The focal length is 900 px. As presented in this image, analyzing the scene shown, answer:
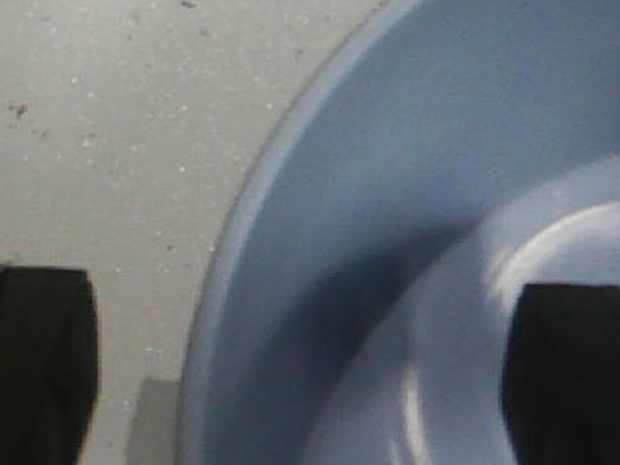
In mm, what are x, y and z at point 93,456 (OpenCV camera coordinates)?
(-37, 38, 161)

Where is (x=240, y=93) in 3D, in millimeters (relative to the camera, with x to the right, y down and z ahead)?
(-12, -24, 157)

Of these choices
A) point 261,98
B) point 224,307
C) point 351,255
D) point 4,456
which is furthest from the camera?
point 261,98

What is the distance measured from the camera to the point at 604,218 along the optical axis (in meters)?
0.155

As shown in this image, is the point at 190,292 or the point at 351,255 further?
the point at 190,292

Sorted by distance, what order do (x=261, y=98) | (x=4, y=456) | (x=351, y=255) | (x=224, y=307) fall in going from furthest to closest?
1. (x=261, y=98)
2. (x=351, y=255)
3. (x=224, y=307)
4. (x=4, y=456)

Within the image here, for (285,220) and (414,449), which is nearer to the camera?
(285,220)

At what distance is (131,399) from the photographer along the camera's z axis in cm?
16.0

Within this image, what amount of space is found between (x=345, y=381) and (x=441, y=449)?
0.022 metres

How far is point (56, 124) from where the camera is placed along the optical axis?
0.159 meters

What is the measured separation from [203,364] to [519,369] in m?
0.037

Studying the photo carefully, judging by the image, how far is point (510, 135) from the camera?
139 millimetres

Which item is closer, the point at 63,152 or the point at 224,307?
the point at 224,307

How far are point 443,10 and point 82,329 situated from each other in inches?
2.22

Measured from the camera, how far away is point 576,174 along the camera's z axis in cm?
15.4

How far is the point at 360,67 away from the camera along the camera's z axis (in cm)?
10.3

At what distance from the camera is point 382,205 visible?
13.5 cm

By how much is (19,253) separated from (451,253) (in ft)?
0.245

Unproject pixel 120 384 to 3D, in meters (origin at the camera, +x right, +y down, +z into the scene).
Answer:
(-0.033, 0.026, 0.160)

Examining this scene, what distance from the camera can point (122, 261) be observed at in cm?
15.9

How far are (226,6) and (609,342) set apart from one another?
0.296ft

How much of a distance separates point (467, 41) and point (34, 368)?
65 mm

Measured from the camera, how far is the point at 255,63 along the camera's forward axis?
0.515 ft
